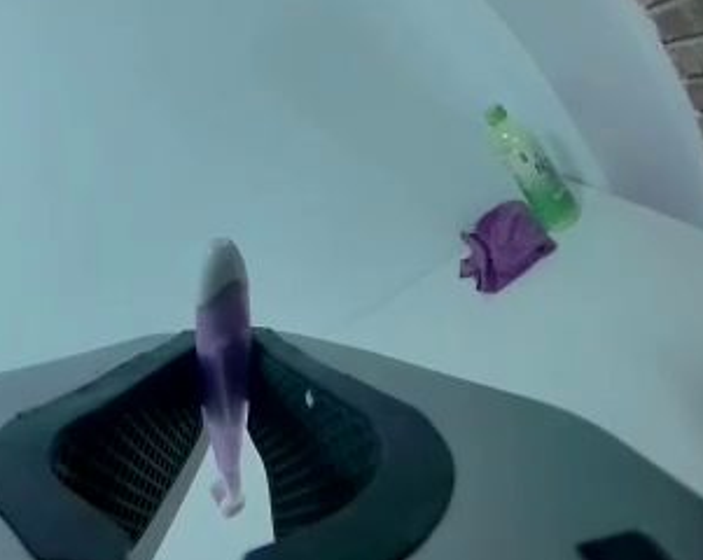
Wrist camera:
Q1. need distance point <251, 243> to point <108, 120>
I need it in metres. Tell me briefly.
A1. 0.404m

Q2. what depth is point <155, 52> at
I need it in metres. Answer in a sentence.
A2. I'd say 0.496m.

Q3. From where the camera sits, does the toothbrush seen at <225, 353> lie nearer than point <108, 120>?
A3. Yes.

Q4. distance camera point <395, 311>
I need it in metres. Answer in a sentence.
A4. It's roughly 0.681m from the lens.

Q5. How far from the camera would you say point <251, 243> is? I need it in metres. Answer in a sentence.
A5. It's about 0.669m away.

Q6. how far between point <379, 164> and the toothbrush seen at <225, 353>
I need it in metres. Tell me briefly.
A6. roughly 0.568m

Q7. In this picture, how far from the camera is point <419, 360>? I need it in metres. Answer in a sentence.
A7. It's about 0.544m away.

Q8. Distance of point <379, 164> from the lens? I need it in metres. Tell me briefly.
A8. 0.614m, roughly.

